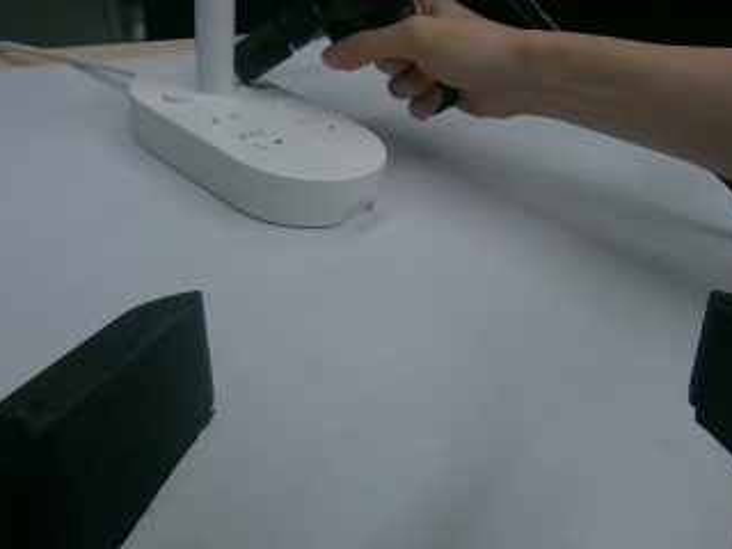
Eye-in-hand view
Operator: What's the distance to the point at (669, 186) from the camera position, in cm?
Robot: 41.4
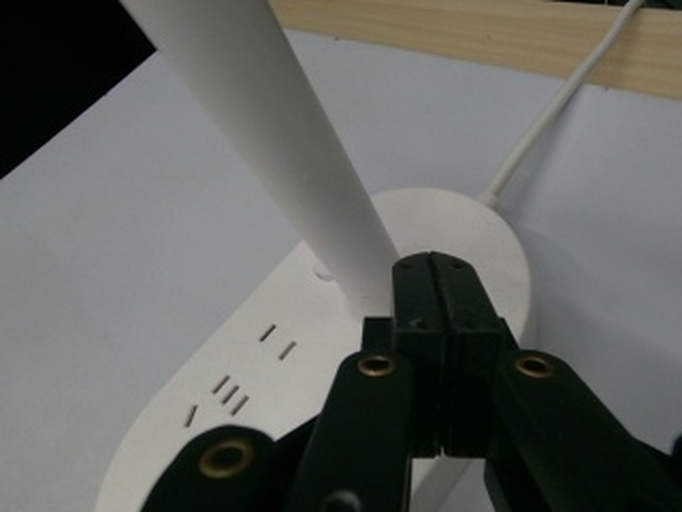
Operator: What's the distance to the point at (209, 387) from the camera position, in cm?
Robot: 17.1
